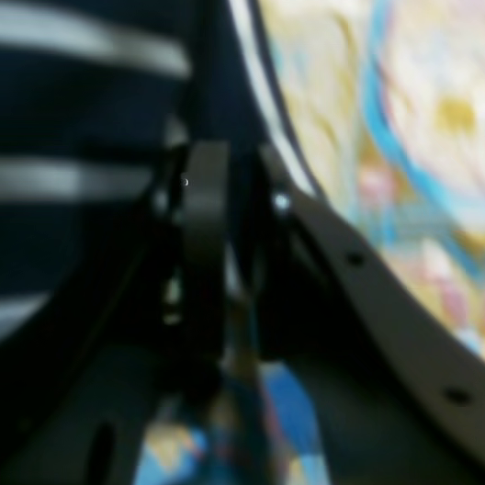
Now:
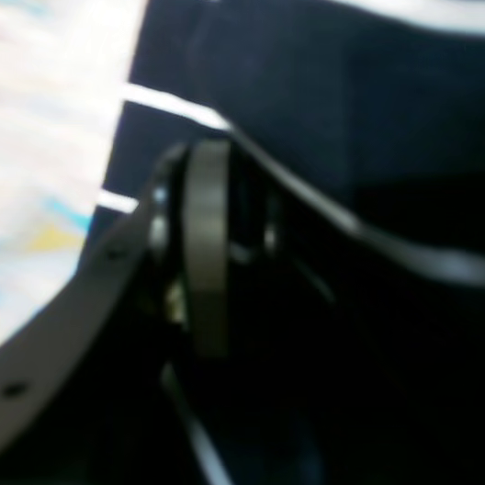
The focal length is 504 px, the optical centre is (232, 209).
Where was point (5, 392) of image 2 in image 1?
on the gripper
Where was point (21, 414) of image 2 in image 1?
on the gripper
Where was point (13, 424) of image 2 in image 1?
on the gripper
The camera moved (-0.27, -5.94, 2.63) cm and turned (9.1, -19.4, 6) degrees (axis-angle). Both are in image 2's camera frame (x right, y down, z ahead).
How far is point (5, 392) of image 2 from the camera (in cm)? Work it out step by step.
In image 1: it moves with the camera, so can't triangulate
Depth ≈ 5.6 cm
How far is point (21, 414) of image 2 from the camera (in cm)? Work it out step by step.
In image 1: it moves with the camera, so can't triangulate
Depth ≈ 5.1 cm
